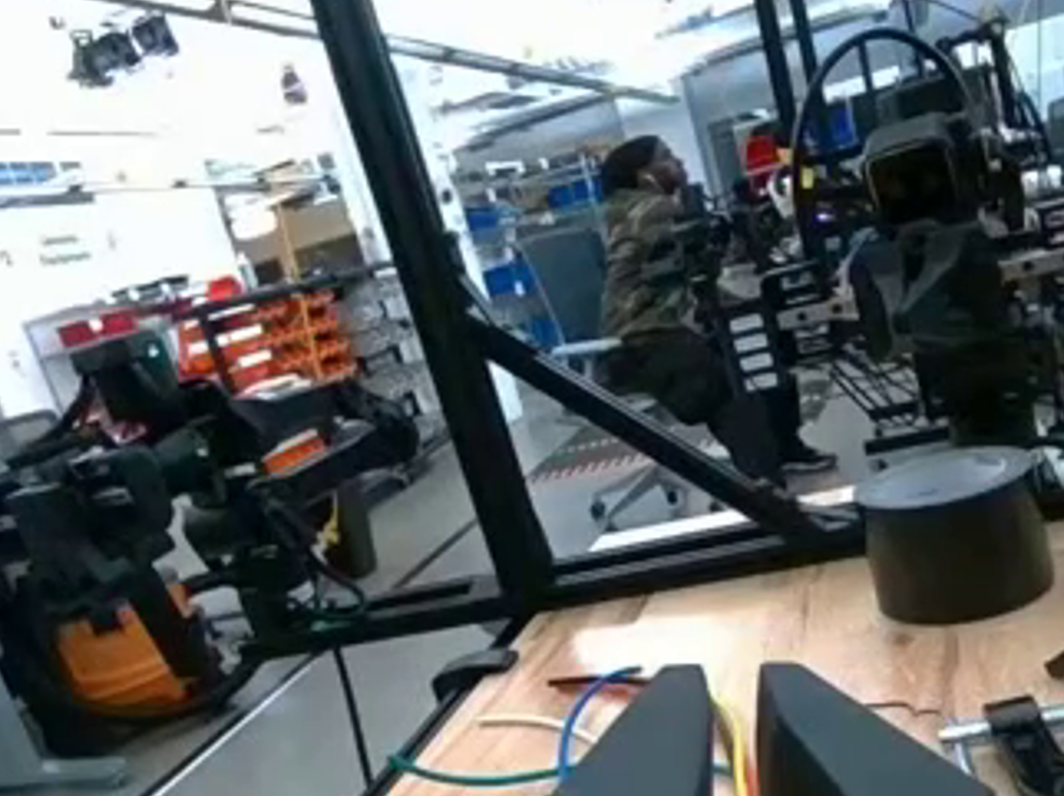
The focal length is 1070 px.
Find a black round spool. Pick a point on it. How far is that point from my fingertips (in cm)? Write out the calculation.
Where the fingertips would meet: at (728, 717), depth ~ 10.9 cm
Black round spool: at (953, 526), depth ~ 58.9 cm
Ahead = object depth - fingertip depth = 58.9 - 10.9 = 48.0 cm
Right of the fingertips ~ 17.1 cm
Down from the fingertips ~ -2.4 cm
Total distance = sqrt(ahead**2 + right**2 + down**2) = sqrt(48.0**2 + 17.1**2 + (-2.4)**2) = 51.0 cm
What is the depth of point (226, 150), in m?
5.556
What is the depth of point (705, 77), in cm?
518.5
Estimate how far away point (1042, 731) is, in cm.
44.6
